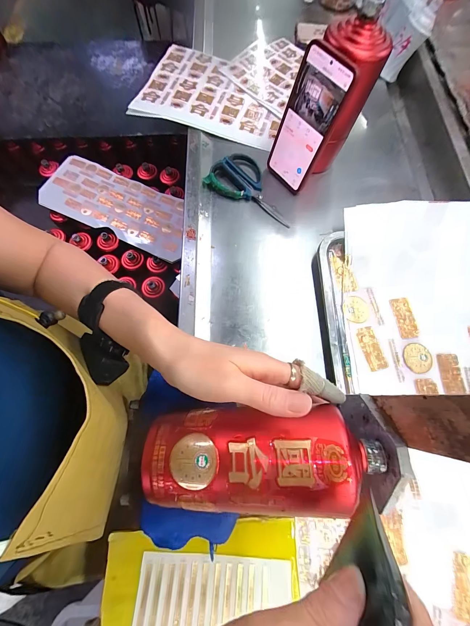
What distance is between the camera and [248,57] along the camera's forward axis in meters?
0.558

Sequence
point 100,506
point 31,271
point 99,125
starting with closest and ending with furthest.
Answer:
point 100,506, point 31,271, point 99,125

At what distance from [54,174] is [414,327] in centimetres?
119.7

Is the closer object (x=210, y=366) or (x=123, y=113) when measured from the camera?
(x=210, y=366)

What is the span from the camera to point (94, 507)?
20.0 cm

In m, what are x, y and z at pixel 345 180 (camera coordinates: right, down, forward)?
(0.195, -0.234, 0.453)

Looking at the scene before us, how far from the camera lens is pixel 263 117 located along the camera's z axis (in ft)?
1.638

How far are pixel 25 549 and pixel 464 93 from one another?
3.095 ft

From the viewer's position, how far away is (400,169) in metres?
0.506

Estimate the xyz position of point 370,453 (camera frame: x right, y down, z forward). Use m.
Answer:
(0.114, 0.118, 0.214)

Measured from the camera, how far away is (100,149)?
102.4cm

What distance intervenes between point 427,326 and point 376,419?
0.221 m

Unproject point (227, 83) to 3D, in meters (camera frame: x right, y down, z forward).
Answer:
(-0.016, -0.464, 0.516)

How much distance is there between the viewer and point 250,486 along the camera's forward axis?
0.188 metres

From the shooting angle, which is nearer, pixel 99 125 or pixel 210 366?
pixel 210 366

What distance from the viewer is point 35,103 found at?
1024 mm

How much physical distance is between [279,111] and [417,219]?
34.0 cm

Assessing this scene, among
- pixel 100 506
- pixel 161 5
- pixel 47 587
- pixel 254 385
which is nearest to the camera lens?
pixel 254 385

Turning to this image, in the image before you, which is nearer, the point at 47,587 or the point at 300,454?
the point at 300,454

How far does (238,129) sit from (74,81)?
1122 mm

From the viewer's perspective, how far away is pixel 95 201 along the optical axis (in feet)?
2.958

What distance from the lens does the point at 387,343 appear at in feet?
1.171

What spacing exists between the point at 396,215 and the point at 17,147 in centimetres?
133.4
